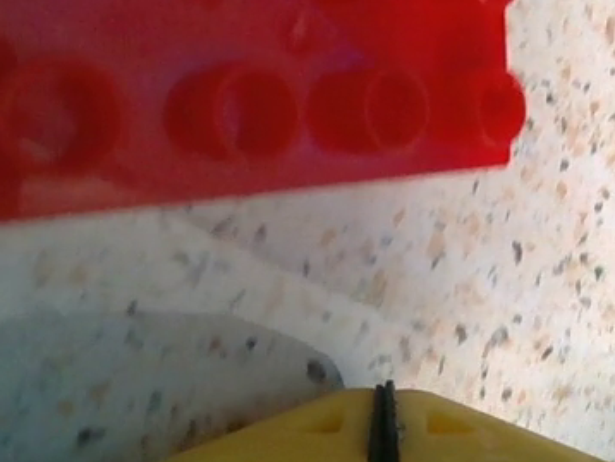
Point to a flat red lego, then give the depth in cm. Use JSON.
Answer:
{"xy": [212, 33], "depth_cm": 6.1}

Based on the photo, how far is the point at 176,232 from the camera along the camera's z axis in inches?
3.21

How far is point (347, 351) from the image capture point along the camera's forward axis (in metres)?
0.10

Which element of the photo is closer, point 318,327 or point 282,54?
point 282,54

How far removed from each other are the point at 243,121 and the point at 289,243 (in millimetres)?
30

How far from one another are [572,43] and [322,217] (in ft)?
0.21

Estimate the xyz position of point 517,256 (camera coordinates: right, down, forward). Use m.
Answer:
(0.037, 0.005, 0.116)

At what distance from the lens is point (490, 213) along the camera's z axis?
11.1 cm

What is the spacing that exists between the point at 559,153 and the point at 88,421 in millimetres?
90

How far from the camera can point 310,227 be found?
0.09 metres

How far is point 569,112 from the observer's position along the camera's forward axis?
0.12m

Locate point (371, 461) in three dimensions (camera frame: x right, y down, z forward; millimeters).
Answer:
(7, 24, 71)

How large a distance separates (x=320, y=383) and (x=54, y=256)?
1.57 inches

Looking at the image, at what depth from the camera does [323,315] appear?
94 mm

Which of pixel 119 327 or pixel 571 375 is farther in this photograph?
pixel 571 375

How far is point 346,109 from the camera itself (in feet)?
0.22

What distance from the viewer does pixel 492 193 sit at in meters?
0.11

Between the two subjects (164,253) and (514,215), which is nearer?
(164,253)
